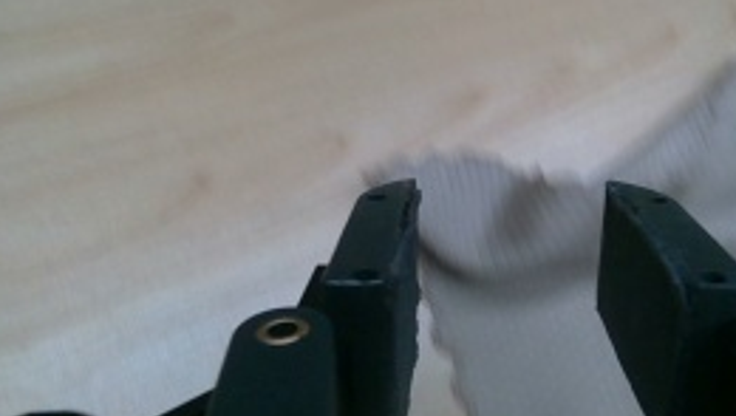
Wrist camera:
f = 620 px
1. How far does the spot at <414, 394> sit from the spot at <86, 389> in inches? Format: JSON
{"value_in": 3.1}
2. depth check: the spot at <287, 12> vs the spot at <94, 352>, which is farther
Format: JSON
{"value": "spot at <287, 12>"}
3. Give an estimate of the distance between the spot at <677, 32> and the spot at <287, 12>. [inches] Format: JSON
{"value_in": 5.8}
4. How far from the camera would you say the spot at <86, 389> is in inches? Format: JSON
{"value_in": 6.3}
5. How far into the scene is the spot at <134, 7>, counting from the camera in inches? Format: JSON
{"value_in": 8.9}
